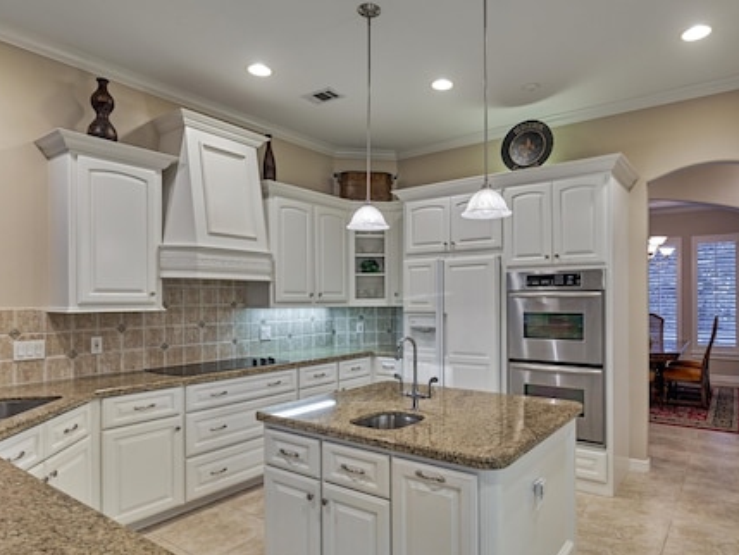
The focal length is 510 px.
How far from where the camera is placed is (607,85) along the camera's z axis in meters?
3.65

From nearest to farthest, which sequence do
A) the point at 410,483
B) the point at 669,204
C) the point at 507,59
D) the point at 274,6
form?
the point at 410,483, the point at 274,6, the point at 507,59, the point at 669,204

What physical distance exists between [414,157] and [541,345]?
99.8 inches

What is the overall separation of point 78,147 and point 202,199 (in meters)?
0.75

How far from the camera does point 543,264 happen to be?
3.67 m

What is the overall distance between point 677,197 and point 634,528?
14.5 feet

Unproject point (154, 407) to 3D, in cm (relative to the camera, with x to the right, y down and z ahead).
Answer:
(-129, 80, 315)

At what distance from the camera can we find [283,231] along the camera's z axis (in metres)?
4.30

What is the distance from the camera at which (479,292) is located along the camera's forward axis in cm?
394

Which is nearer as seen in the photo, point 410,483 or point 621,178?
point 410,483

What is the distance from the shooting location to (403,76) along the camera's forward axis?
365 cm

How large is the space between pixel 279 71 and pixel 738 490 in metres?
4.39

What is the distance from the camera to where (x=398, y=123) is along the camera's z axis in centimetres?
459

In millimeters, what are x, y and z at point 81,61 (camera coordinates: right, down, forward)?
(-1801, -1358, 3417)

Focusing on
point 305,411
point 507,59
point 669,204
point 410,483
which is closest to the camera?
point 410,483

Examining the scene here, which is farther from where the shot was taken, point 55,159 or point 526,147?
point 526,147

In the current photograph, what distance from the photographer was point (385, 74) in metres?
3.64

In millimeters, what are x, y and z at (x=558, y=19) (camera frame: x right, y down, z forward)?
(1081, -1452, 2849)

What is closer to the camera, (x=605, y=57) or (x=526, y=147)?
(x=605, y=57)

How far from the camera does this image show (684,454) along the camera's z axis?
4.17 meters

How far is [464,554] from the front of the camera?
1.70 metres

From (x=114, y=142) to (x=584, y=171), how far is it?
309 centimetres

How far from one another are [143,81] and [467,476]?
11.3 feet
